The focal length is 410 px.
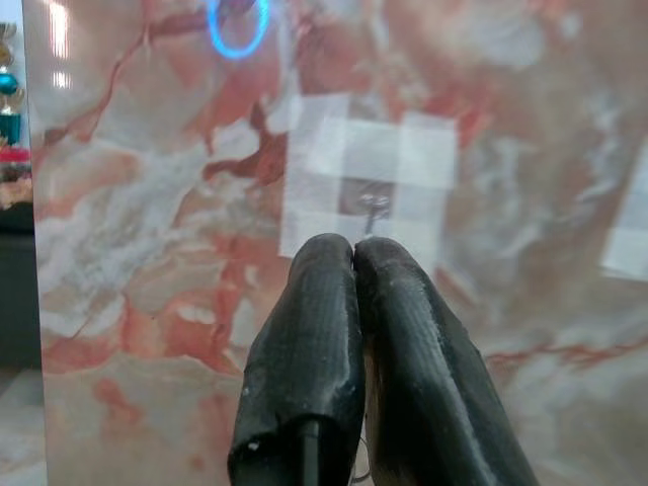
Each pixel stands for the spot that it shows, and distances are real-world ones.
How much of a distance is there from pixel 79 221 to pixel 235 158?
102 mm

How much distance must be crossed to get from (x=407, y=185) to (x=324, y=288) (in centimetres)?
19.8

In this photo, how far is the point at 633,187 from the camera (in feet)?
0.863

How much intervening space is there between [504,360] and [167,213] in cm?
25.1

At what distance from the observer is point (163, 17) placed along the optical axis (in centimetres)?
22.3

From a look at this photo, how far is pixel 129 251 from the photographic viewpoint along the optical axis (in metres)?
0.253

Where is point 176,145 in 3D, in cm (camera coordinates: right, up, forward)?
(-8.6, 5.4, 24.0)

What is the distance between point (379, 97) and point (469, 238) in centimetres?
10.7

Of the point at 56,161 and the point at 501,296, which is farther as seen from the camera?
the point at 501,296

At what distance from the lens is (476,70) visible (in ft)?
0.791

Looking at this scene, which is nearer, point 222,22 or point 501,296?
point 222,22

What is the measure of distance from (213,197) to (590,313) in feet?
0.884

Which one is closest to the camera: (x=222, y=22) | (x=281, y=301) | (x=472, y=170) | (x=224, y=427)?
(x=281, y=301)

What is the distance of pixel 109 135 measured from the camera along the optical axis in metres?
0.236

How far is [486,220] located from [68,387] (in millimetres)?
299

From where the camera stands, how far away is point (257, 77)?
235 millimetres

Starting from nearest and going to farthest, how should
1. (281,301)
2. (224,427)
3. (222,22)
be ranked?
(281,301) < (222,22) < (224,427)

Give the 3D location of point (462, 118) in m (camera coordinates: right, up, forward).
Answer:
(0.085, 0.071, 0.247)

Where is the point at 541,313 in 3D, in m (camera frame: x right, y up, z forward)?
(0.152, -0.054, 0.281)

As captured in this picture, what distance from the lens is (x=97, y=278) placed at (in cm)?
25.6

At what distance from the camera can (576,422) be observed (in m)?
0.307

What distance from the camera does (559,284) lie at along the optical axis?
0.907 ft

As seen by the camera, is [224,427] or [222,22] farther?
[224,427]
